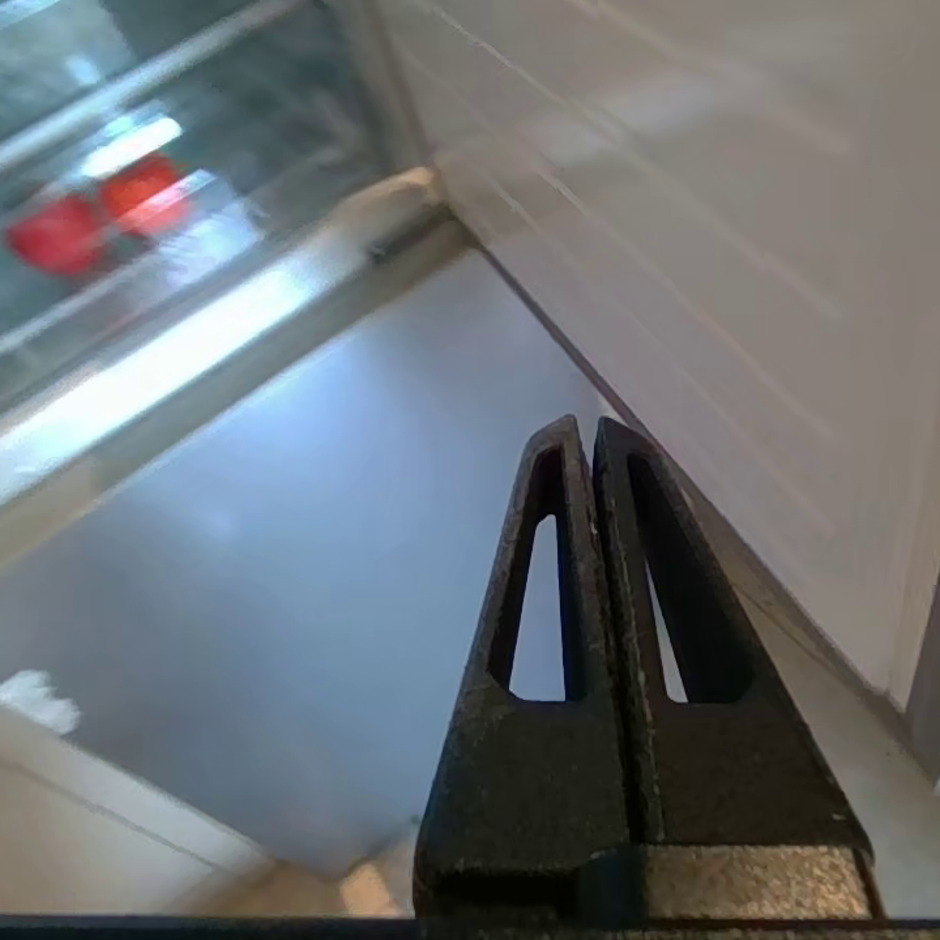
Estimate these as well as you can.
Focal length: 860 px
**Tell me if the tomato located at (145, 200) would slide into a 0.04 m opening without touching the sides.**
No

